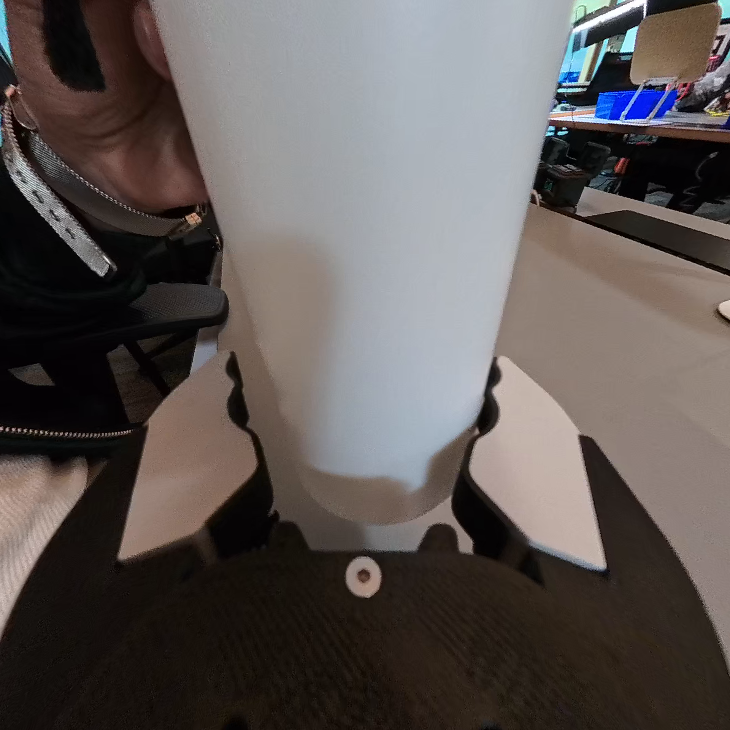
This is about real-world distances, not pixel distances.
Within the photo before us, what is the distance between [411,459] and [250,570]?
0.165ft

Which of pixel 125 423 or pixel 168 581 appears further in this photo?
pixel 125 423

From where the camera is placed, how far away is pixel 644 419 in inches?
8.66

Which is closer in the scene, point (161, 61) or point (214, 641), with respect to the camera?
point (214, 641)

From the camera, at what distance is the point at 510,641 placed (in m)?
0.044

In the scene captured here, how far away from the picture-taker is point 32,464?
0.210 m

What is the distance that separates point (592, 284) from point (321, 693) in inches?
17.49

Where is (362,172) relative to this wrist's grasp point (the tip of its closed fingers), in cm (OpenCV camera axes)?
(0.0, -2.4, -9.5)

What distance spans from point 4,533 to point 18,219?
0.586 ft

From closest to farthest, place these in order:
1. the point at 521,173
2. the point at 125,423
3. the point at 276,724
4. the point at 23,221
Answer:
the point at 276,724 < the point at 521,173 < the point at 23,221 < the point at 125,423

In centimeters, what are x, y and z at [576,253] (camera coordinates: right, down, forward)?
(29.4, -15.5, 42.5)

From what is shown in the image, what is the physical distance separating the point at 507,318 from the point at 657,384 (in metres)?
0.130

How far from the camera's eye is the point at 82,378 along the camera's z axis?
27.4cm

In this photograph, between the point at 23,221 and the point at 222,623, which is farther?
the point at 23,221

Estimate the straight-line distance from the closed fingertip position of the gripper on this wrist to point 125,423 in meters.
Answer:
0.267

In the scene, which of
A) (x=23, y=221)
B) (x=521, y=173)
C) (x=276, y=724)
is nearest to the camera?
(x=276, y=724)

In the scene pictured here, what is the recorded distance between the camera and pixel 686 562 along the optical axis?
15.5cm

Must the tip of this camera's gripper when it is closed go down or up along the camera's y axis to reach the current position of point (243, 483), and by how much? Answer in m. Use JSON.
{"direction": "down", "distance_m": 0.034}

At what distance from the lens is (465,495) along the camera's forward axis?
7.3 cm

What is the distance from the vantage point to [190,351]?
4.657 ft

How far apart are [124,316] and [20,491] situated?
0.154 metres

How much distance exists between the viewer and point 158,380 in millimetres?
991

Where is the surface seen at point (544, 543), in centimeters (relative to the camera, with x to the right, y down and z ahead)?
(3.5, 3.5, 6.0)

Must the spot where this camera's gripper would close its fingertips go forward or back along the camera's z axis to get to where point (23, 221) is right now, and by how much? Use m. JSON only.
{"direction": "forward", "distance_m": 0.026}

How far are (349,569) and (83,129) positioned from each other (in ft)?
0.538

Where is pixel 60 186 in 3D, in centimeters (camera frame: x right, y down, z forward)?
(-14.2, -8.3, 14.2)

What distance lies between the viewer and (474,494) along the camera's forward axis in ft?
0.228
